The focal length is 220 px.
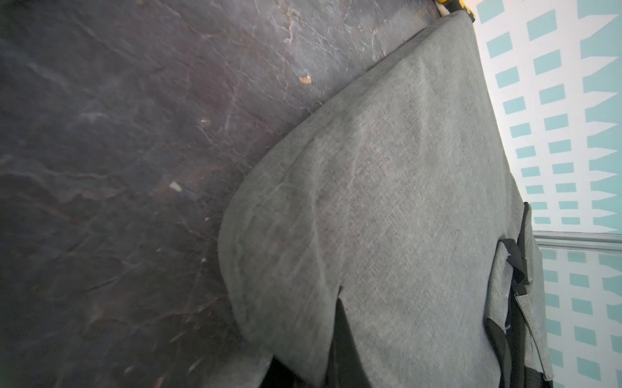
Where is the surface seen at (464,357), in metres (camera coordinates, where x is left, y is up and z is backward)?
(-0.113, -0.118, -0.162)

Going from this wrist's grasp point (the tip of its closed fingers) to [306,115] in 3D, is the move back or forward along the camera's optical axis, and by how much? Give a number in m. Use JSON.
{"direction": "forward", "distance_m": 0.032}

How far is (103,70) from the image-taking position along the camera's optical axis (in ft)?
0.24

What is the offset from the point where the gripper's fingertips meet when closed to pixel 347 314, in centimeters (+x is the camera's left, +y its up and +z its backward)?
(-1.5, -0.2, -0.2)

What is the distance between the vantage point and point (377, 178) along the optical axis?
0.379 feet

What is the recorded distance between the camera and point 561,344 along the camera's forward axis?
49.3cm

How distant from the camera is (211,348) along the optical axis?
0.282ft

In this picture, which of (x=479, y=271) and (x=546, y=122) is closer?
(x=479, y=271)

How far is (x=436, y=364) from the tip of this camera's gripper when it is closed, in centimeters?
9.8

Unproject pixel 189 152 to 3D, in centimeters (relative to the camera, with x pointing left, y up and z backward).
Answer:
(4.9, 1.4, -8.7)

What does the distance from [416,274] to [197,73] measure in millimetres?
149

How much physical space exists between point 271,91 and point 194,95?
3.8 cm

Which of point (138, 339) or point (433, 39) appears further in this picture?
point (433, 39)

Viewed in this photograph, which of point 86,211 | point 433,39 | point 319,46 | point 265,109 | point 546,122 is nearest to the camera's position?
point 86,211

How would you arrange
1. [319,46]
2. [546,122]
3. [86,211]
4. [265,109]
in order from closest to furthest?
[86,211] → [265,109] → [319,46] → [546,122]

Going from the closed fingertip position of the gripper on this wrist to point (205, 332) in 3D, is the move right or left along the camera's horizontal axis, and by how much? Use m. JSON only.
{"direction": "left", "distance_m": 0.042}

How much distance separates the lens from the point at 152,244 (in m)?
0.08

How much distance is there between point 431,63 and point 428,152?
0.256ft

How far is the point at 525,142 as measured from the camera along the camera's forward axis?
0.47m

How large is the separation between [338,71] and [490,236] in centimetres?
23.1

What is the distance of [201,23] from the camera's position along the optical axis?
0.307ft

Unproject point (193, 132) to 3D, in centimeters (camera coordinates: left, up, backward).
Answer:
(4.8, 2.2, -8.8)

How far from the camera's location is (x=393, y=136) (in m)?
0.13

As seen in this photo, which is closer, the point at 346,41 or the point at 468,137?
the point at 346,41

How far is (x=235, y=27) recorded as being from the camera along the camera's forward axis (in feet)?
0.34

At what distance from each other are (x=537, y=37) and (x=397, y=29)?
32.8 centimetres

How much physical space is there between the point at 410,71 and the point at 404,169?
0.07 m
